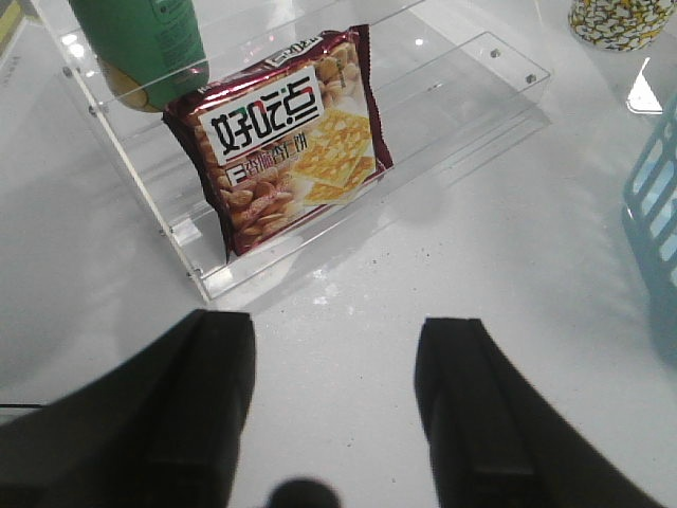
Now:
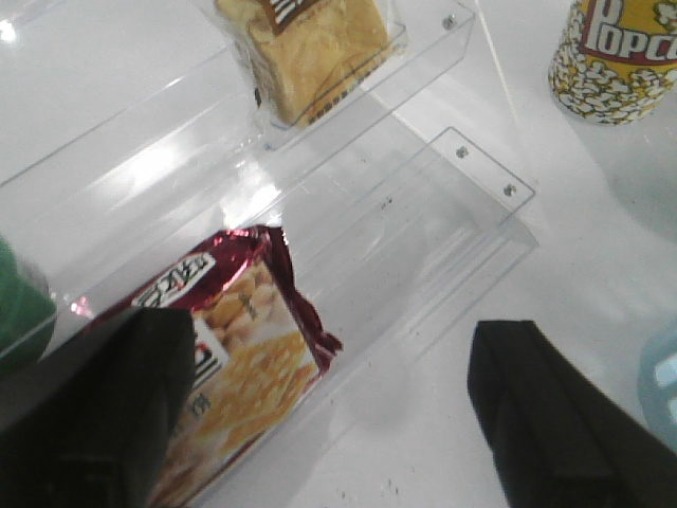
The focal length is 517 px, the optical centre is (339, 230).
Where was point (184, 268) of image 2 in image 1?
[301, 42]
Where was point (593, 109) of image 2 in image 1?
[602, 35]
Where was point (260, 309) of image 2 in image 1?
[347, 82]
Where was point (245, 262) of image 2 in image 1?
[343, 37]
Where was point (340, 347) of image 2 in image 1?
[391, 165]
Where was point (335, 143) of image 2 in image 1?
[396, 49]
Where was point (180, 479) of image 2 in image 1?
[277, 206]
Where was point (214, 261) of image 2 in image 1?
[322, 39]
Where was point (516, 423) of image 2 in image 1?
on the gripper
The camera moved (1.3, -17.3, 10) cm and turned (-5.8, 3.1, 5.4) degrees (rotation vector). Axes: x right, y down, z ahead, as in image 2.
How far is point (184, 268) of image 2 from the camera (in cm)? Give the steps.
Match in image 1: (301, 42)
Lens distortion: small
Without the rotation = (301, 42) rotated by (5.8, -3.1, -5.4) degrees = (249, -15)
Shift in y = -15 - 268 = -283 px
Pixels from centre = -15 - 230 = -245 px
Depth = (focal length * move down - pixels from centre * move ahead) / shift = (517 * (-17.3) - (-245) * 10) / (-283) = (-8944.1 - (-2450)) / (-283) = -6494.1 / (-283) = 22.9 cm
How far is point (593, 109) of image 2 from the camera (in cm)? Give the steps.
Match in image 1: (602, 35)
Lens distortion: small
Without the rotation = (602, 35) rotated by (5.8, -3.1, -5.4) degrees = (557, -45)
Shift in y = -45 - 109 = -154 px
Pixels from centre = -45 - 230 = -275 px
Depth = (focal length * move down - pixels from centre * move ahead) / shift = (517 * (-17.3) - (-275) * 10) / (-154) = (-8944.1 - (-2750)) / (-154) = -6194.1 / (-154) = 40.2 cm
